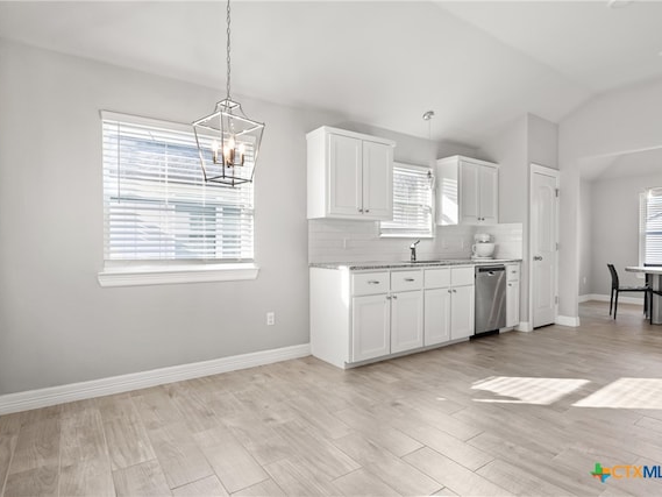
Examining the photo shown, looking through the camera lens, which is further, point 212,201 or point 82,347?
point 212,201

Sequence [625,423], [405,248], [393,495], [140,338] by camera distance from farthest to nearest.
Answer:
[405,248] → [140,338] → [625,423] → [393,495]

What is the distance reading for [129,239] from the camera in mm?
3223

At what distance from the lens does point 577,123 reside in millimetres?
5758

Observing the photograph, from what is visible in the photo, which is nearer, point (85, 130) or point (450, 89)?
point (85, 130)

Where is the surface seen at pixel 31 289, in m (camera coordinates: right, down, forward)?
(-2.11, 0.29, 2.80)

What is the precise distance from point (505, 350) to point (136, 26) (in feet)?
14.7

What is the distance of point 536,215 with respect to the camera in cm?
558

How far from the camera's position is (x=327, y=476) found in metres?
2.02

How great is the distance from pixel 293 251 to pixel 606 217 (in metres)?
7.20

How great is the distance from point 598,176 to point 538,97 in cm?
407

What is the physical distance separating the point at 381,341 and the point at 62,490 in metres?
2.70

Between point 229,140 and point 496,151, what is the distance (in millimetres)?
4710

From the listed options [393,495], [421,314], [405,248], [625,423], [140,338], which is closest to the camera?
[393,495]

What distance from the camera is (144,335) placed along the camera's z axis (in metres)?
3.26

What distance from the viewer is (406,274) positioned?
413 cm

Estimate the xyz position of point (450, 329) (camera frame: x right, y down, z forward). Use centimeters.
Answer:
(132, 90, 456)

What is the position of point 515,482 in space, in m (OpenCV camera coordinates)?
(0.89, 1.12, 1.99)

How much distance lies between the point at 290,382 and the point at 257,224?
4.84 ft

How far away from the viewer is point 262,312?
12.8 feet

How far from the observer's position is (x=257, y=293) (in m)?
3.86

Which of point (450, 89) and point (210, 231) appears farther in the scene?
point (450, 89)

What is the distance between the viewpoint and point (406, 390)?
3.22 meters
